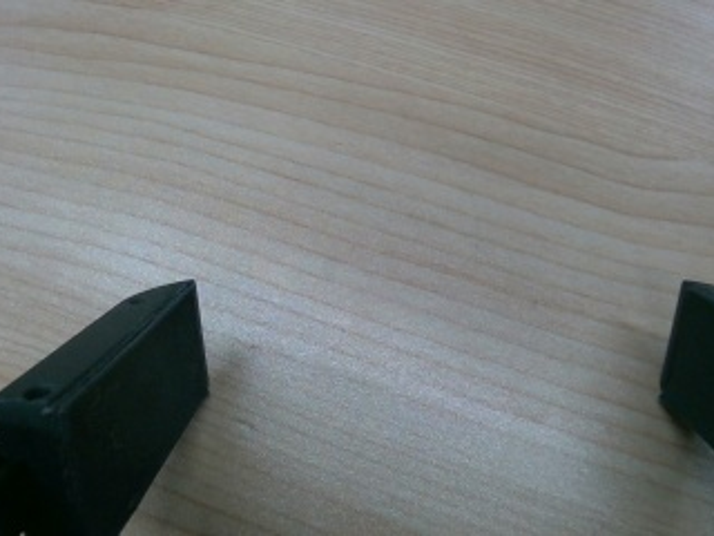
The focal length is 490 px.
At what distance from the camera does point 440,494 appear?
A: 8.5 centimetres B: 4.4 centimetres
A
At what distance from the camera does point 458,23 appear?
A: 30.1 centimetres B: 14.0 centimetres C: 64.6 centimetres
B
At what distance from the camera does point 150,70 appear?
A: 8.0 centimetres B: 13.9 centimetres
B
At what distance from the camera does point 400,52 appear?
A: 8.6 centimetres B: 5.4 centimetres C: 13.6 centimetres D: 3.4 centimetres
C
At what distance from the camera does point 284,179 appear?
A: 32.7 centimetres B: 19.7 centimetres C: 7.1 centimetres D: 11.9 centimetres
D
At what distance from the camera does point 246,246 appear?
A: 11.1 centimetres B: 22.6 centimetres
A
What's the z-distance of point 670,119 from the camera?
A: 8.5 centimetres B: 11.9 centimetres
B
Estimate the true distance between point 246,246 and point 150,70.
A: 2.8 centimetres B: 10.1 centimetres C: 6.6 centimetres D: 4.3 centimetres
C
